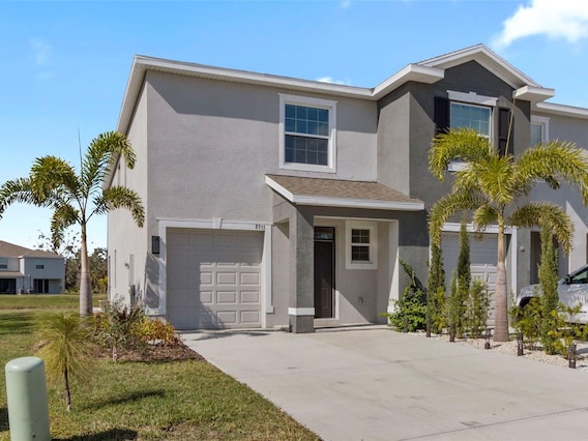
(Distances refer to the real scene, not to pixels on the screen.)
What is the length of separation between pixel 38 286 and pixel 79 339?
57415mm

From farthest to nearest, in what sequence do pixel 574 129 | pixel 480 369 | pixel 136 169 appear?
1. pixel 574 129
2. pixel 136 169
3. pixel 480 369

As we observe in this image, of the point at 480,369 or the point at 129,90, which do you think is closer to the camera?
the point at 480,369

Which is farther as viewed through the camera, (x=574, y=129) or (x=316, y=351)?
(x=574, y=129)

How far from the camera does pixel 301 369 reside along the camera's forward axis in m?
8.58

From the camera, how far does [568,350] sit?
9076mm

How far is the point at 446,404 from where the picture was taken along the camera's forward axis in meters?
6.57

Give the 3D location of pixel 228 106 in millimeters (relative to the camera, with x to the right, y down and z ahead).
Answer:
(-1697, -2952, 13451)

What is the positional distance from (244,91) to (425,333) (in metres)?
7.60

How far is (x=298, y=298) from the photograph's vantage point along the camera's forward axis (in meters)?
12.3

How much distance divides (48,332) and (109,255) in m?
18.9

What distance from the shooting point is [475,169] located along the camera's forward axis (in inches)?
434

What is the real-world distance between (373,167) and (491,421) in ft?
32.7

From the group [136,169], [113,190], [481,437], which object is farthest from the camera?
[136,169]

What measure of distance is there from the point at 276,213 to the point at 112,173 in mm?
11878

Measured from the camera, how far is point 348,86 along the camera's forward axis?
47.5 ft

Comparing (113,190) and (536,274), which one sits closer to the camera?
(113,190)

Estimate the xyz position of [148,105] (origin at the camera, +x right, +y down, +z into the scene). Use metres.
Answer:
(-3.52, -2.80, 12.62)

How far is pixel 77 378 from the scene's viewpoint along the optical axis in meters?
6.00

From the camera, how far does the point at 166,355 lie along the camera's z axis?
9315 mm

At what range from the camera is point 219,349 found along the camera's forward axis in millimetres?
10257

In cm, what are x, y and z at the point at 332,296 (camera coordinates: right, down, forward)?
(106, 208, 1426)

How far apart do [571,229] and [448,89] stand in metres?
5.26
